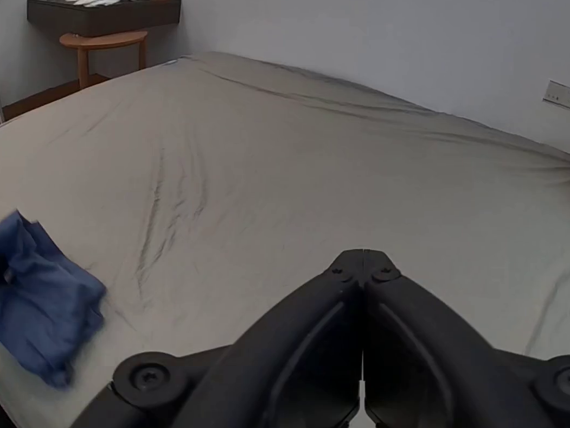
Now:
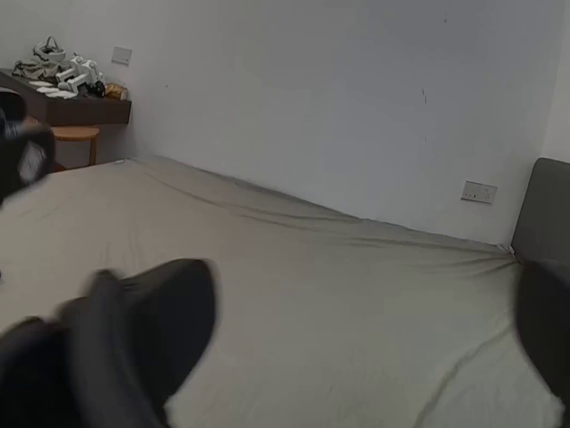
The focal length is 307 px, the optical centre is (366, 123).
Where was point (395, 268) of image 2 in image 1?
[480, 168]
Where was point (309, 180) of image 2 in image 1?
[382, 69]
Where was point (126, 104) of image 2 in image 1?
[175, 2]
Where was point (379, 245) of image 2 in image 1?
[460, 142]
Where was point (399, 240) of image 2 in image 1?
[479, 138]
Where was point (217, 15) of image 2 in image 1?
out of view
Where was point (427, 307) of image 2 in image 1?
[518, 215]
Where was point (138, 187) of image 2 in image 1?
[194, 84]
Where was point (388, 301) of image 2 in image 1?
[479, 206]
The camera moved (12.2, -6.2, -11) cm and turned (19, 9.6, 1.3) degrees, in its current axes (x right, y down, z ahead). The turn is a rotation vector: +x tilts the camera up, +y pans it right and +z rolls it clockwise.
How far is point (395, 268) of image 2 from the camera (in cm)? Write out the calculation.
In image 1: (480, 168)
Lens distortion: too large to triangulate
Estimated depth: about 101.1 cm
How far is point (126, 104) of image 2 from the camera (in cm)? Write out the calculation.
In image 1: (175, 2)
Lens distortion: too large to triangulate
Estimated depth: about 145.7 cm
